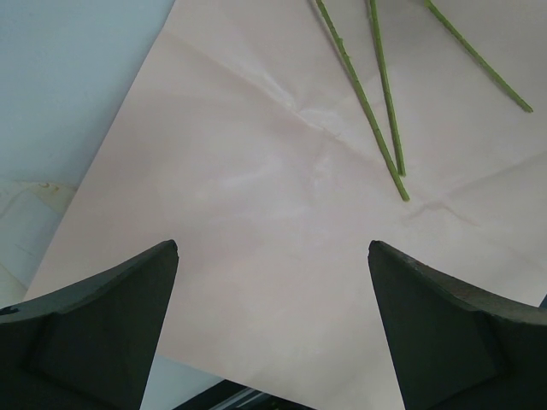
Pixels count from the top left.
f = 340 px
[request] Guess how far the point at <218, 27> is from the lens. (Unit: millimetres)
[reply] 284 millimetres
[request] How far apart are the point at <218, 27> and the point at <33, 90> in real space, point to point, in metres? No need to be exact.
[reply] 0.16 metres
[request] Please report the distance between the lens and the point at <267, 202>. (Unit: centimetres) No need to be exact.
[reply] 32 centimetres
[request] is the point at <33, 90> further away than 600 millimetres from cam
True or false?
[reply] false
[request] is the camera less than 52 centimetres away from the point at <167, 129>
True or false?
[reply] true
